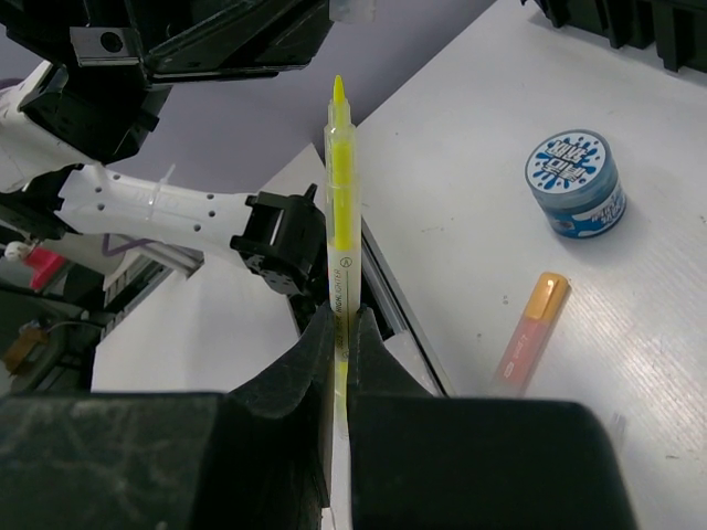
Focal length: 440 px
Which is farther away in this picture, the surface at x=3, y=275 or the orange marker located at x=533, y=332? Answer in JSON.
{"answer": "surface at x=3, y=275"}
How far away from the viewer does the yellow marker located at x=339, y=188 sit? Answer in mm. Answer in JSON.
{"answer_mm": 110}
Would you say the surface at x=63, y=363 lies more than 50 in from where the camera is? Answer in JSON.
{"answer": true}
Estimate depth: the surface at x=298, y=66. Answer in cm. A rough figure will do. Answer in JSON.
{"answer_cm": 15}
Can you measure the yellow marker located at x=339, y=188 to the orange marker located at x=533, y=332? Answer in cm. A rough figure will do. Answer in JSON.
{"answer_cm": 29}
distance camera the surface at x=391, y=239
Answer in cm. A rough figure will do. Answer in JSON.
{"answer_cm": 52}
